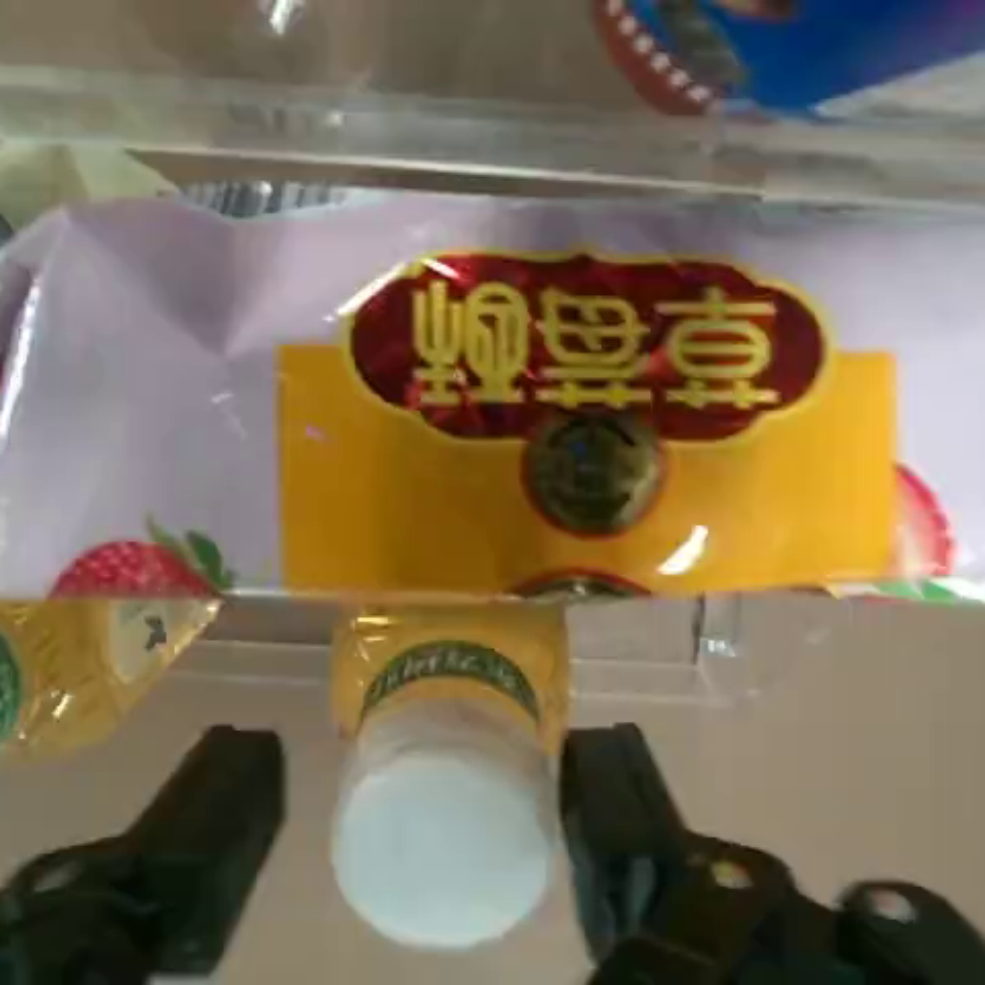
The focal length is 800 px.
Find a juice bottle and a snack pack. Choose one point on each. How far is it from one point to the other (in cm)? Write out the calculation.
Juice bottle: pixel (440, 791), depth: about 12.0 cm
Snack pack: pixel (530, 442), depth: about 10.3 cm
Gap across the image: about 5.3 cm
Depth gap = 12.0 - 10.3 = 1.7 cm
Total distance = sqrt(gap across the image^2 + depth gap^2) = sqrt(5.3^2 + 1.7^2) = 5.6 cm
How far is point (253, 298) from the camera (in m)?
0.101
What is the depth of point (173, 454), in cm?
10.0
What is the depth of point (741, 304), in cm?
10.4
